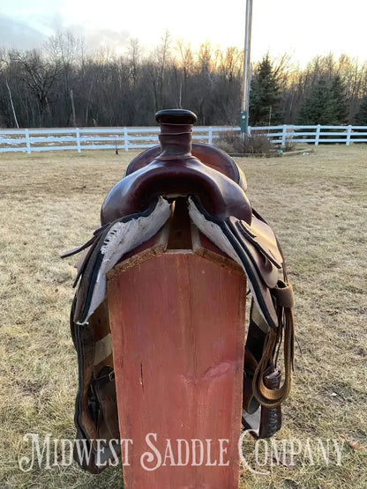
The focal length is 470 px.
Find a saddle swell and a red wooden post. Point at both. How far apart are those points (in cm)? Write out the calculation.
Saddle swell: pixel (176, 186), depth ≈ 93.1 cm
Red wooden post: pixel (178, 366), depth ≈ 105.3 cm
Difference in the image plane ≈ 38.8 cm
Depth difference = 105.3 - 93.1 = 12.2 cm
Straight-line distance = √(difference in the image plane² + depth difference²) = √(38.8² + 12.2²) = 40.7 cm
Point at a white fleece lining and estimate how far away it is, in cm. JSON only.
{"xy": [125, 245], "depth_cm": 92.2}
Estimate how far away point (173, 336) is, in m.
1.02
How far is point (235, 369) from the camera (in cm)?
105.3
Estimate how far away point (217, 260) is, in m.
0.94
